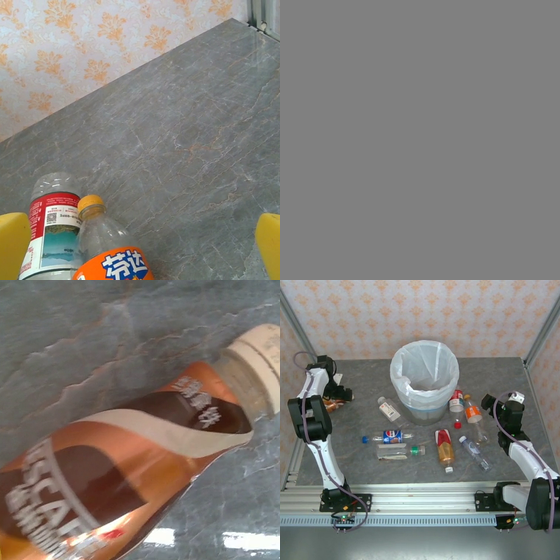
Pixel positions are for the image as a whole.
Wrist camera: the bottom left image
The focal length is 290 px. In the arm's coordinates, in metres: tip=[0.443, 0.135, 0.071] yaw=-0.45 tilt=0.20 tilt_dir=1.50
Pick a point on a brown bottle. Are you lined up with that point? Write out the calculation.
Brown bottle: at (113, 482)
Spot straight below the gripper: (143, 535)
Offset right in the picture ≈ -0.010 m
Offset up in the picture ≈ 0.020 m
Picture right, in the arm's axes = (cos(yaw), sin(yaw)) = (cos(-0.45), sin(-0.45)) = (0.900, -0.435)
Picture up, in the arm's axes = (-sin(yaw), cos(yaw)) = (0.435, 0.900)
Move = offset right · picture right + offset up · picture up = -0.010 · (0.900, -0.435) + 0.020 · (0.435, 0.900) = (0.000, 0.022) m
Target = tip + move = (0.443, 0.135) + (0.000, 0.022) = (0.443, 0.157) m
Distance to move = √(0.000² + 0.022²) = 0.022 m
Lined up (within 0.02 m)? 0.022 ≥ 0.02, so no
